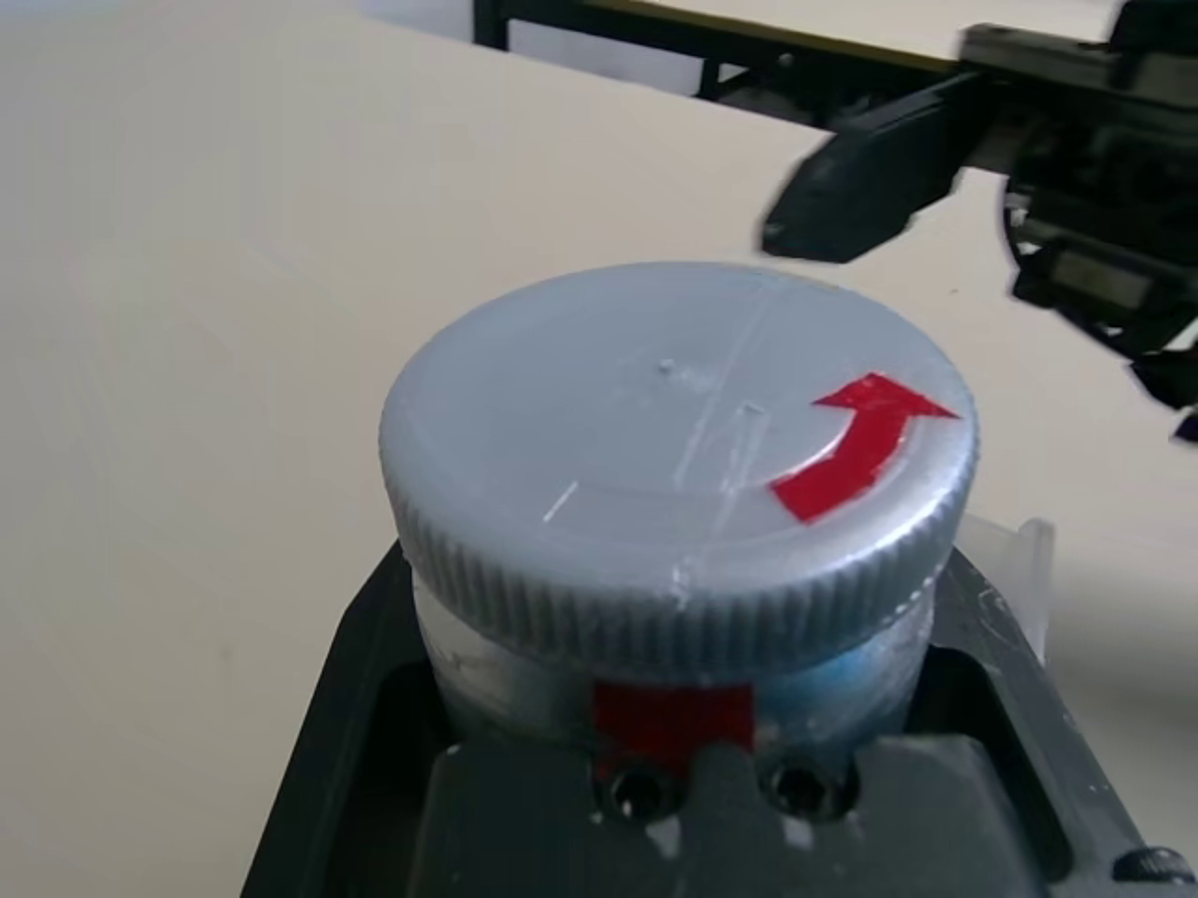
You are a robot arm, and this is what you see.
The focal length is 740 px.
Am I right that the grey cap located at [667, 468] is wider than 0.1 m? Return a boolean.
false

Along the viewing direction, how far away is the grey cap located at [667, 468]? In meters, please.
around 0.063 m

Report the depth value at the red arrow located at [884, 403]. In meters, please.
around 0.071 m

